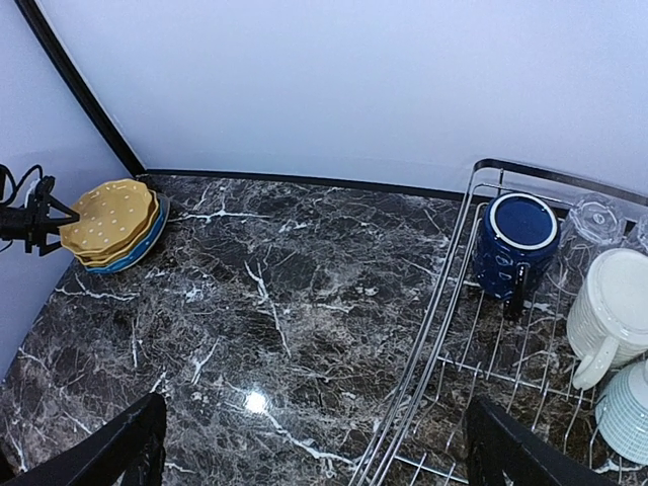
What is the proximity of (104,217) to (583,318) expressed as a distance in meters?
0.734

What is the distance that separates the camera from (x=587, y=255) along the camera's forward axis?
270 millimetres

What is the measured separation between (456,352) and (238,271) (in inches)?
12.50

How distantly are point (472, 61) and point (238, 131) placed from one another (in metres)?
0.402

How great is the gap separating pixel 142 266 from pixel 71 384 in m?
0.247

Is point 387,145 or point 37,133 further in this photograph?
point 37,133

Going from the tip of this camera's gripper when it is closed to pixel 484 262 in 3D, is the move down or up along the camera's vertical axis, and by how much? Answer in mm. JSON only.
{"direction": "up", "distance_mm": 32}

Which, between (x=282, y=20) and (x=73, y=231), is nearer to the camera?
(x=282, y=20)

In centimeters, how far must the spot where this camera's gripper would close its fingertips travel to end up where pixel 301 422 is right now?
28.8

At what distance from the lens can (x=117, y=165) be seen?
0.779m

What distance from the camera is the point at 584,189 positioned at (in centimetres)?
29.9

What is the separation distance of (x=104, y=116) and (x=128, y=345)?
0.558 meters

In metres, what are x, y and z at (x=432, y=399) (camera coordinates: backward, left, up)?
(-0.322, -0.123, -0.162)

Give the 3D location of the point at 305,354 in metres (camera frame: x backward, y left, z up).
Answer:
(-0.393, 0.010, -0.131)

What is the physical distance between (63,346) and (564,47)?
86.6cm

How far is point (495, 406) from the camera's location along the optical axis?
8.1 centimetres

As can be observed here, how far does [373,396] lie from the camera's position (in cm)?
34.2

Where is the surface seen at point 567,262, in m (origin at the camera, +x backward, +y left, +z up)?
(-0.305, -0.273, -0.021)

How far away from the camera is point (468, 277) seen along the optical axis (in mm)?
395

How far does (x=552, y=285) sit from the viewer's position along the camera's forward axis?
13.85 inches

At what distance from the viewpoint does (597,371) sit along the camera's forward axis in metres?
0.204

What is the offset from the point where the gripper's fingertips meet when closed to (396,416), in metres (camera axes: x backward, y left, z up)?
(-0.228, -0.085, -0.127)

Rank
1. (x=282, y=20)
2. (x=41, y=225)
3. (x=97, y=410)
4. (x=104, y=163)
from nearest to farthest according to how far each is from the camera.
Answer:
(x=282, y=20)
(x=97, y=410)
(x=41, y=225)
(x=104, y=163)

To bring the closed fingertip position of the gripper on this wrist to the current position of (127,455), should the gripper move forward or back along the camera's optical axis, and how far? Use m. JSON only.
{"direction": "back", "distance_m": 0.025}

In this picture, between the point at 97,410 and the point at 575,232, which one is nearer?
the point at 575,232

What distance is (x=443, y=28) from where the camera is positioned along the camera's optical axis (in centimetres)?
31.4

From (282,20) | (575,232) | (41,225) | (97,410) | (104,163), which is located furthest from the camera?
(104,163)
